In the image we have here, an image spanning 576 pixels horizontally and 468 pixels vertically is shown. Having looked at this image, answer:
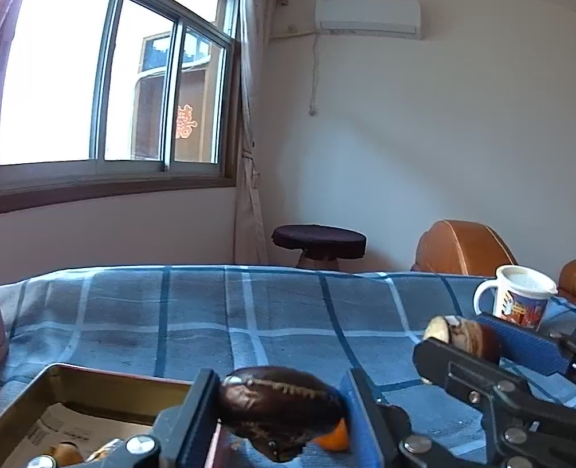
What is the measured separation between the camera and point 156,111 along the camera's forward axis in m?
1.72

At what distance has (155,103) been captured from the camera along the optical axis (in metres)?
1.69

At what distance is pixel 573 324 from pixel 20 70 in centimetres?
163.2

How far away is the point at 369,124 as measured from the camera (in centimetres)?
243.1

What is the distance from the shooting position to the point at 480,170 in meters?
2.24

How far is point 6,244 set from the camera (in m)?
0.86

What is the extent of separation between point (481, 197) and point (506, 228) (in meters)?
0.30

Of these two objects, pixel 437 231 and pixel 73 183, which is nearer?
pixel 73 183

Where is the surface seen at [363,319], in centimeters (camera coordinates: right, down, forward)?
(9.7, 10.8, 43.2)

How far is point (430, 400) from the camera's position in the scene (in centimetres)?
28.7

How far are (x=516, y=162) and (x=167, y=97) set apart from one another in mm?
2343

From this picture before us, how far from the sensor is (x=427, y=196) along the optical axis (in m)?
2.38

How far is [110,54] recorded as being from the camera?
1257 millimetres

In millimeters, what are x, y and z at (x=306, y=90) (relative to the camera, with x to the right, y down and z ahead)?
(146, -1104, 2518)

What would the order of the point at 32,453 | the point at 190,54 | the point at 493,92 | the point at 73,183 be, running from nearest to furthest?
the point at 32,453, the point at 73,183, the point at 190,54, the point at 493,92

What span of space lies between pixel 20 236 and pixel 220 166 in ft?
5.06

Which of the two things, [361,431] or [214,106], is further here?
[214,106]

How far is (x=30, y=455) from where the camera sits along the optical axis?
0.15 meters

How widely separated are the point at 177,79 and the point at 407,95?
1.57 m

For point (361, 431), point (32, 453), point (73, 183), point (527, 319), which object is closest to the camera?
point (361, 431)

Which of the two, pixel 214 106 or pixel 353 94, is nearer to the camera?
pixel 214 106

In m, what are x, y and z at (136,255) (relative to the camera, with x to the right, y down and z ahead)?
(-0.712, 0.086, 1.539)

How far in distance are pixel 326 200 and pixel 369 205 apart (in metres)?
0.32
